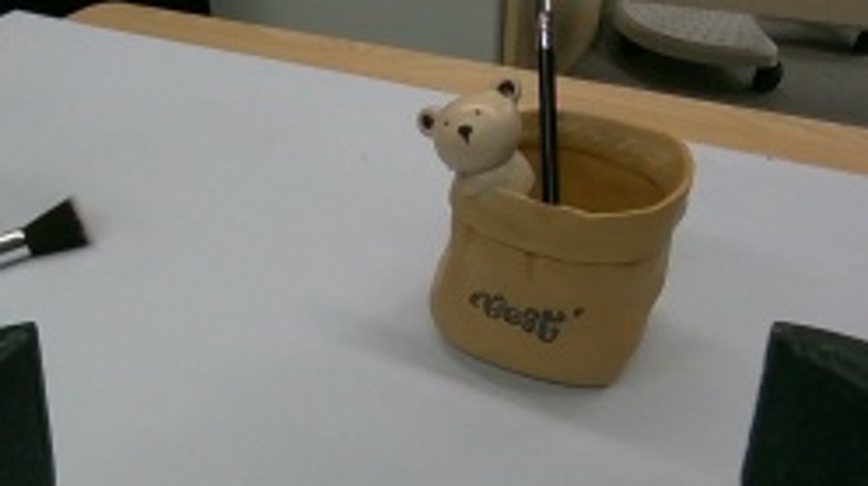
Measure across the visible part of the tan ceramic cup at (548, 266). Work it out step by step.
Physical size ≈ 9.8 cm
Opposite edges: (518, 372), (591, 116)
Size in pixels = sqrt((591 - 518)^2 + (372 - 116)^2) = 266 px
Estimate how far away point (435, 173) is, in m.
0.399
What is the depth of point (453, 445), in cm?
26.0
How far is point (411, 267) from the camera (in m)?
0.339
